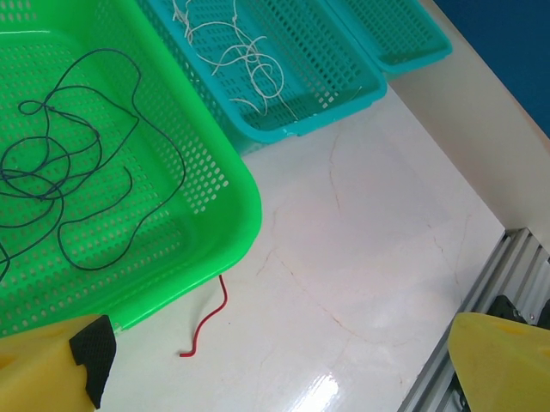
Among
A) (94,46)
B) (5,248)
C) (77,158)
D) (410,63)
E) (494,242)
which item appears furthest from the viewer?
(494,242)

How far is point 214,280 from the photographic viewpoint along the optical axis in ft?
1.142

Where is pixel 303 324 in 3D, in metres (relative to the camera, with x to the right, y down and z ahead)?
(0.031, 0.131, 0.372)

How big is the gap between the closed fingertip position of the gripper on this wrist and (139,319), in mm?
157

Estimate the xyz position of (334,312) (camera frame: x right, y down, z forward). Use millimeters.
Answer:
(69, 125, 395)

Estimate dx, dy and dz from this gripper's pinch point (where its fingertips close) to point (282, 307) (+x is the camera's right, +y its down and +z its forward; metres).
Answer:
(0.006, 0.077, 0.275)

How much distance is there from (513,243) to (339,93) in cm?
45.2

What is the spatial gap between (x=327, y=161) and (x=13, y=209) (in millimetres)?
373

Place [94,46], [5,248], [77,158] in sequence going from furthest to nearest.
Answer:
[94,46]
[77,158]
[5,248]

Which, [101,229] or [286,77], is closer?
[101,229]

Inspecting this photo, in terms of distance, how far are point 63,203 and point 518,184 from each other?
744mm

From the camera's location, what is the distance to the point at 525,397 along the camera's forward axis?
2.64 inches

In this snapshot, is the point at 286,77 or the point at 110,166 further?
the point at 286,77

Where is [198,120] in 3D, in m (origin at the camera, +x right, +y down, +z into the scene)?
(-0.070, -0.078, 0.309)

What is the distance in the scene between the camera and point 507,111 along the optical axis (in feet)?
1.988

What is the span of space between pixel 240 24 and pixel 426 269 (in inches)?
18.62

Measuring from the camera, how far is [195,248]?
1.125ft

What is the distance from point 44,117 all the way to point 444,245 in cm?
55.9

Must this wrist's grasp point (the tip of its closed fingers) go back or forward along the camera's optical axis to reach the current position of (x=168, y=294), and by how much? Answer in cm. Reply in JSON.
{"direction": "forward", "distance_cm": 13.7}

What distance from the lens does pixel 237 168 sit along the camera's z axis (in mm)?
300

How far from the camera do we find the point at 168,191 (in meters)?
0.358

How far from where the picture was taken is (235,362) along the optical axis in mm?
323

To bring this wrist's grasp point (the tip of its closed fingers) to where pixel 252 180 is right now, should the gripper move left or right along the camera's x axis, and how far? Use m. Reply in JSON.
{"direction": "left", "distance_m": 0.022}

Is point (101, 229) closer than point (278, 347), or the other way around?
point (101, 229)

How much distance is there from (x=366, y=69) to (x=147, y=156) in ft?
1.016

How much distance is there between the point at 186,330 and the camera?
316 millimetres

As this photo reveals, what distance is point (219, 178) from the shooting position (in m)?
0.311
